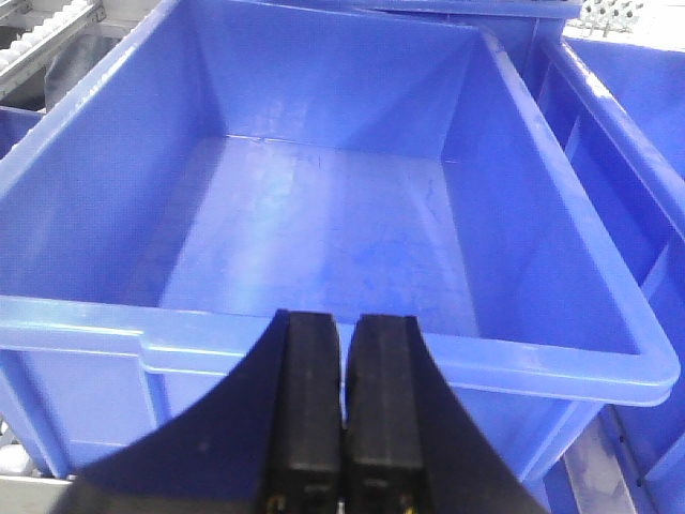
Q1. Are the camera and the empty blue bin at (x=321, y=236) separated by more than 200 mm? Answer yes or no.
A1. yes

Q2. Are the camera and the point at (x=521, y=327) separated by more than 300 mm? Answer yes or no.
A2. yes

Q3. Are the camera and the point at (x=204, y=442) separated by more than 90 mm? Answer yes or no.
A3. no

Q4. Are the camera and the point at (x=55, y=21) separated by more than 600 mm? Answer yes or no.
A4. yes

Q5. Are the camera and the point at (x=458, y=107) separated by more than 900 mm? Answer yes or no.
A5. no

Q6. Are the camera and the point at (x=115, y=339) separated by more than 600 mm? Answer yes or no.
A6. no

